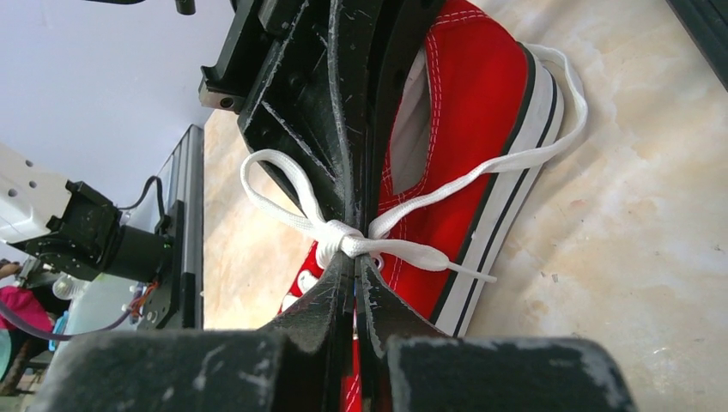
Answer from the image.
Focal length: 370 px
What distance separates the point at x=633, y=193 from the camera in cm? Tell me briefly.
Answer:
13.8 cm or so.
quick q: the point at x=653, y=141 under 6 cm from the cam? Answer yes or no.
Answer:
No.
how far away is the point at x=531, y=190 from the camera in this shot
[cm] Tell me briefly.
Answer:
Approximately 16.8 cm.
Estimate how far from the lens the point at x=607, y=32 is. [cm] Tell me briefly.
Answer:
About 17.0 cm.
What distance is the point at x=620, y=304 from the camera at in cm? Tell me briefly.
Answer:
I'd say 12.9 cm.
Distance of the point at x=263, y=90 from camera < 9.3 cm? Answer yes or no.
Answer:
No.
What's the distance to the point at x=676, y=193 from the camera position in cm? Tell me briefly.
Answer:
It's roughly 12.9 cm from the lens.
